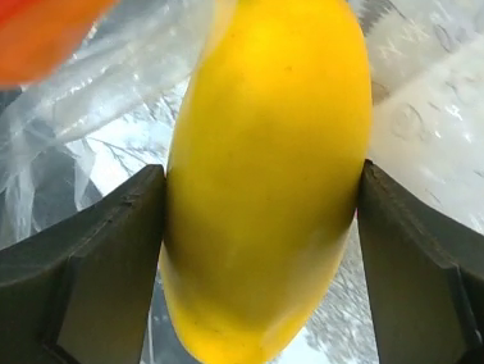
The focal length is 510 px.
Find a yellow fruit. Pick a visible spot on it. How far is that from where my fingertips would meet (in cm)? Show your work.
Where the fingertips would meet: at (262, 175), depth ≈ 14.9 cm
Yellow fruit: at (273, 124), depth ≈ 12.1 cm
Ahead = object depth - fingertip depth = 12.1 - 14.9 = -2.8 cm
Right of the fingertips ≈ 0.3 cm
Down from the fingertips ≈ -1.6 cm
Distance = √(ahead² + right² + down²) = √((-2.8)² + 0.3² + (-1.6)²) = 3.2 cm
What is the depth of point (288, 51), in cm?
12.4
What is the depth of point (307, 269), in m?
0.13
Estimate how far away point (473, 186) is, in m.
0.18
